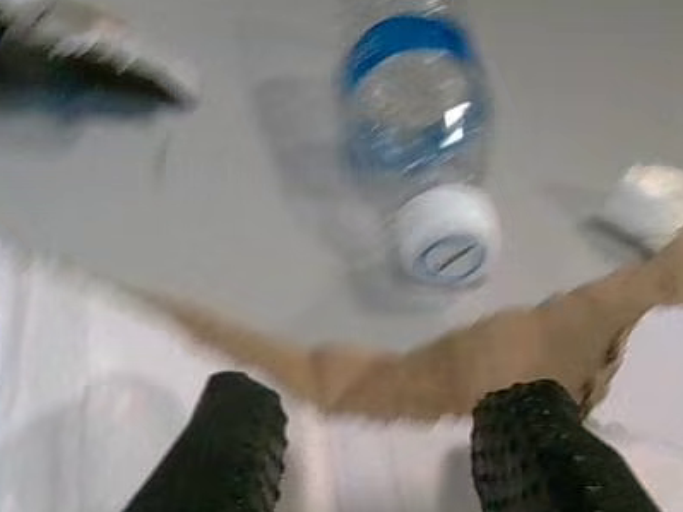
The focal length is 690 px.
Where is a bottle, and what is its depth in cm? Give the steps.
Location: (416, 110)
Edge pixels: (344, 122), (488, 111)
Size in the image = √((488 − 344)² + (122 − 111)²) = 144 px
True size ≈ 4.9 cm
Depth = focal length × true size ÷ size in the image = 690 × 4.9 ÷ 144 = 23.5 cm
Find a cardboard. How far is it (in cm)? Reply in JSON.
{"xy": [461, 370], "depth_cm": 17.0}
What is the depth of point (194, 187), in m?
0.240
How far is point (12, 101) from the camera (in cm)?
25.7
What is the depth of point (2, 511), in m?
0.105
